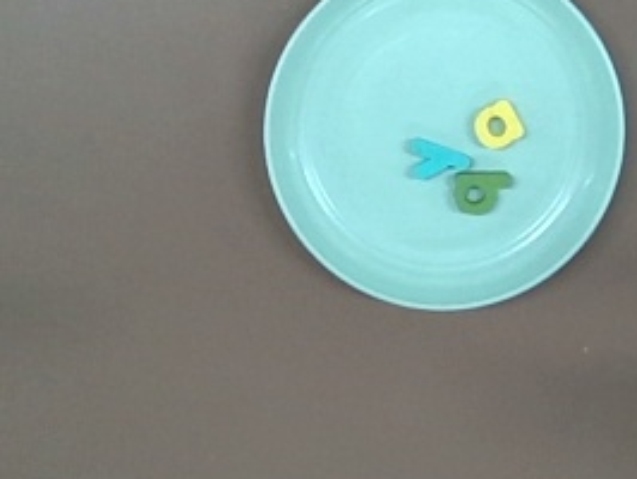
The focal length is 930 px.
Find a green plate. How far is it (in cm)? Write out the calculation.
Location: (444, 128)
Opposite edges: (264, 131), (626, 131)
Span in the image = 626 - 264 = 362 px
Actual span ≈ 20.0 cm
Depth = focal length · actual span / span in the image = 930 · 20.0 / 362 = 51.4 cm
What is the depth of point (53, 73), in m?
0.542
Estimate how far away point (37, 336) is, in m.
0.572
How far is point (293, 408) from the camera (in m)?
0.571
